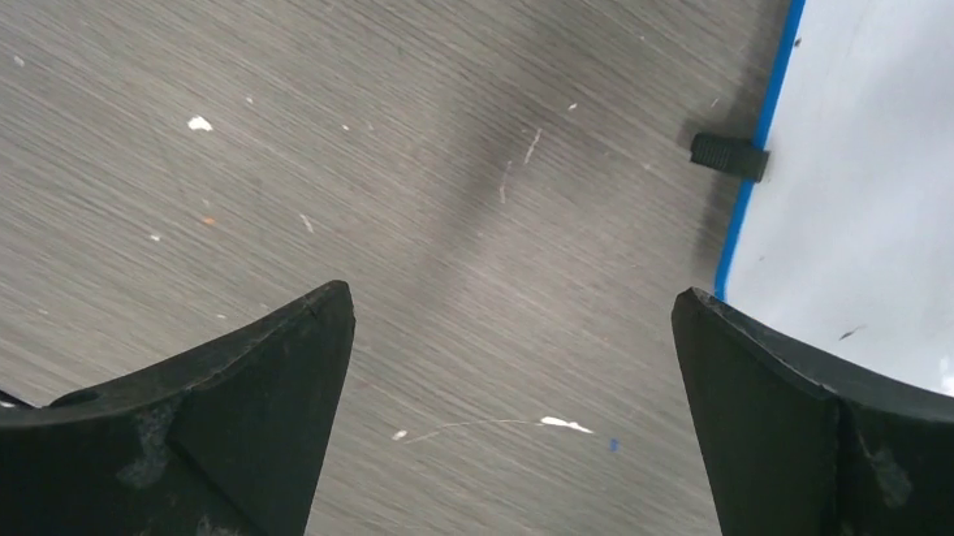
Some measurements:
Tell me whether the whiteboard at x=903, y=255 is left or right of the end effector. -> Right, I think.
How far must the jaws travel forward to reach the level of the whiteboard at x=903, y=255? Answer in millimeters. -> Approximately 80 mm.
